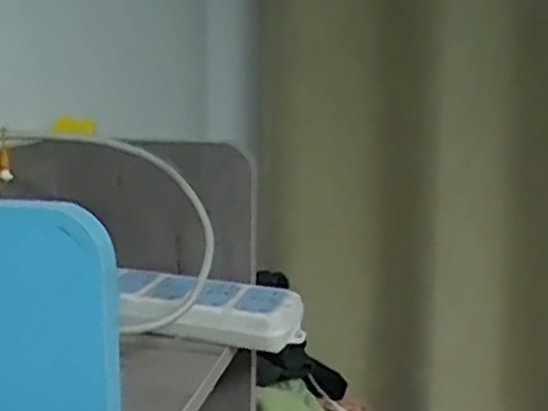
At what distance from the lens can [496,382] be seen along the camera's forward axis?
150.3 centimetres

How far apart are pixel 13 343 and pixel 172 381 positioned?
0.173 metres

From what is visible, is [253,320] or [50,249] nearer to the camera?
[50,249]

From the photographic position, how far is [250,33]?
4.391ft

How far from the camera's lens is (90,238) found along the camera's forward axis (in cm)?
35.3

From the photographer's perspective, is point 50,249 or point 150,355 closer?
point 50,249

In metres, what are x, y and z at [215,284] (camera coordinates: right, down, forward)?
(-0.053, 0.071, 0.653)

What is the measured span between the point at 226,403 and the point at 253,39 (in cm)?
82.0

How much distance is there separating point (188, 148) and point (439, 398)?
1028 mm

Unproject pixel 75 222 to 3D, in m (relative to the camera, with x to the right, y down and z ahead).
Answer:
(-0.097, 0.008, 0.353)

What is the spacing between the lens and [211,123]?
1431 millimetres

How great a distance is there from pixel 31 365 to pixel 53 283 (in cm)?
5.5

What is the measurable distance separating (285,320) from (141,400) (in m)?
0.141

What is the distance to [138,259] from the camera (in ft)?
2.393

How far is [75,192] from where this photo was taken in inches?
28.22

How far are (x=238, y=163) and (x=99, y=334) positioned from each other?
298 mm

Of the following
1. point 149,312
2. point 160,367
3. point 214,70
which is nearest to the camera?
point 160,367

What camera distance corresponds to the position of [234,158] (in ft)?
2.118

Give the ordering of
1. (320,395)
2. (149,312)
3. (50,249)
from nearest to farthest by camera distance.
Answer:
(50,249)
(149,312)
(320,395)

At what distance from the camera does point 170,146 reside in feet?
2.235

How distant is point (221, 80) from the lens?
136.5cm

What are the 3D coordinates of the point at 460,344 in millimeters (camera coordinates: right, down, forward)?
(362, 269, 1434)

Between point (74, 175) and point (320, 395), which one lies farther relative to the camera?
point (320, 395)
